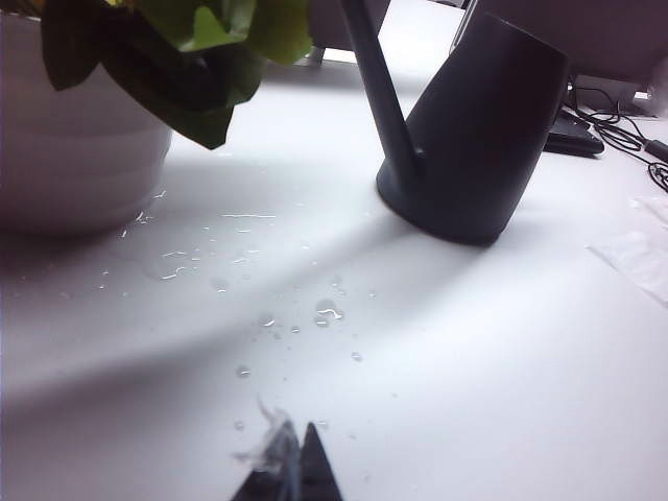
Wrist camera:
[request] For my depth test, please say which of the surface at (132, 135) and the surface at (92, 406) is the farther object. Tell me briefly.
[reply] Probably the surface at (132, 135).
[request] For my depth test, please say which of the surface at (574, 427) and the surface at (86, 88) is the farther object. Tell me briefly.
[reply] Probably the surface at (574, 427).
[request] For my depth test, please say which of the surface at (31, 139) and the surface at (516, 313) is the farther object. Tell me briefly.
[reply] Probably the surface at (516, 313).
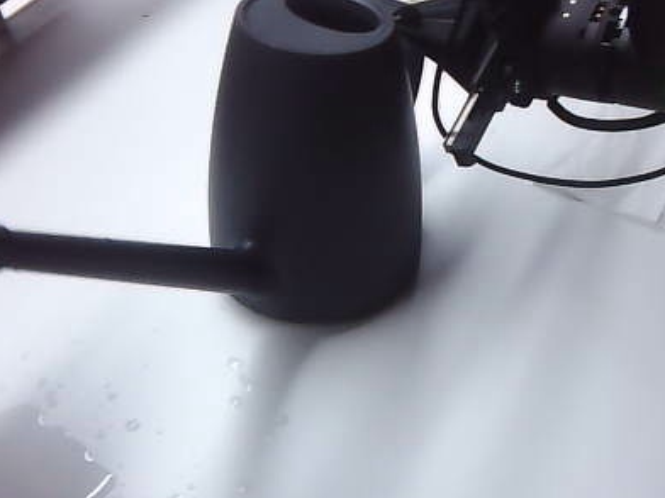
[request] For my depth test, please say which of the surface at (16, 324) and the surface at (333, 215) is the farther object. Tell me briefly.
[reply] Probably the surface at (16, 324).
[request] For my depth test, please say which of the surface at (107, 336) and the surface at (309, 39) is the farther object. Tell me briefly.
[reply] Probably the surface at (107, 336).
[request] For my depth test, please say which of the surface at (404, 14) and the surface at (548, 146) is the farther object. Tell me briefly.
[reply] Probably the surface at (548, 146).
